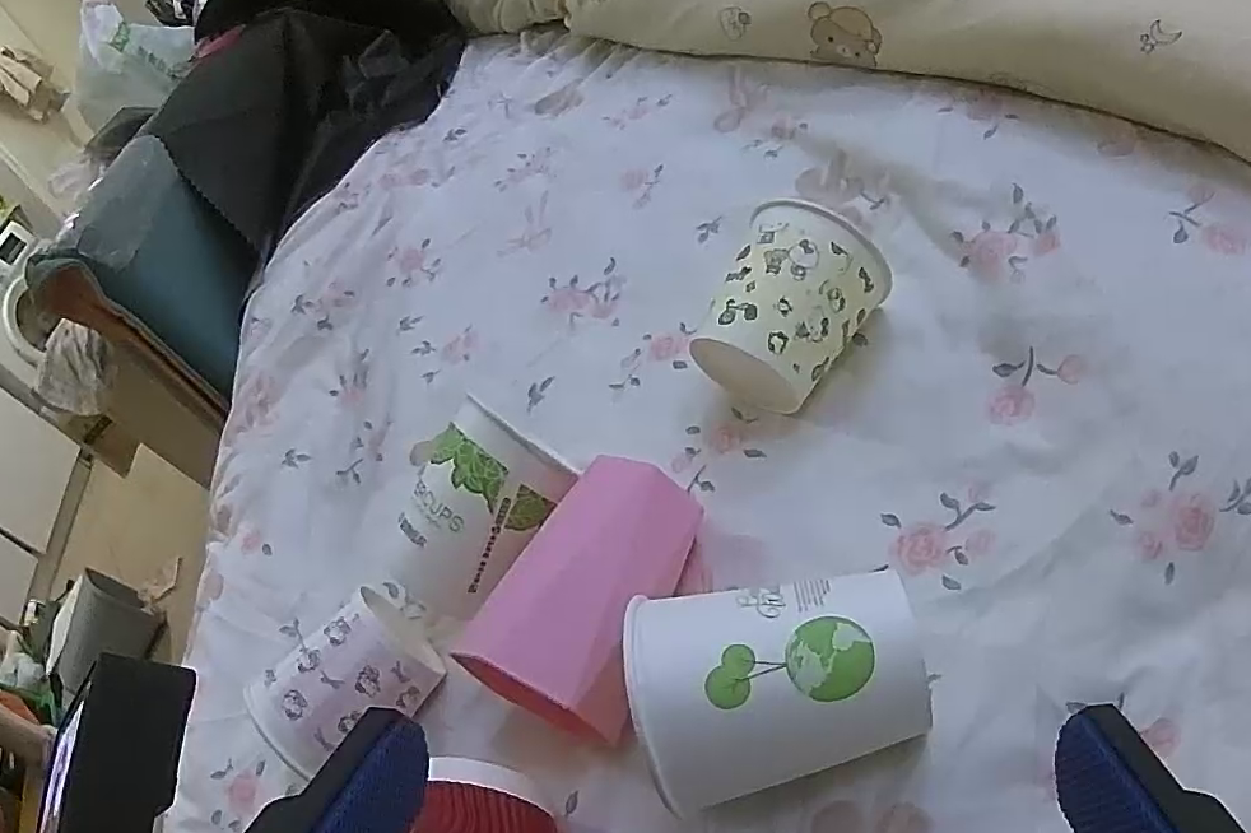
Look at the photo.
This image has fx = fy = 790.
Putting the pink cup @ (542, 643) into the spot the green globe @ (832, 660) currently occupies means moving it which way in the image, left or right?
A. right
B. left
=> A
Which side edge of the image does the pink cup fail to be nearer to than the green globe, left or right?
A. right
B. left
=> A
